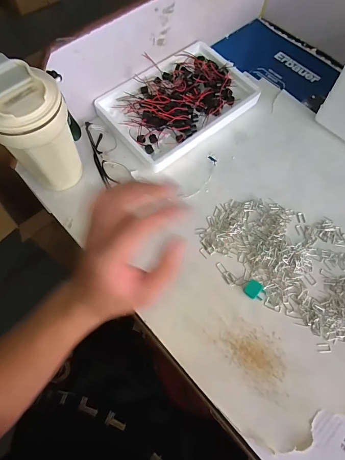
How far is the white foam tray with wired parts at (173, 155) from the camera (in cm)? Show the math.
Opposite edges: (125, 144), (235, 67)
Actual span ≈ 22.3 cm
Span in pixels = √((235 - 125)² + (144 - 67)²) = 134 px
Focal length ≈ 290 px
Distance = focal length · actual span / span in pixels = 290 · 22.3 / 134 = 48.3 cm
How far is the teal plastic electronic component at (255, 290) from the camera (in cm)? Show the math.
Opposite edges: (245, 284), (264, 294)
Actual span ≈ 2.8 cm
Span in pixels = √((264 - 245)² + (294 - 284)²) = 21 px
Distance = focal length · actual span / span in pixels = 290 · 2.8 / 21 = 38.7 cm
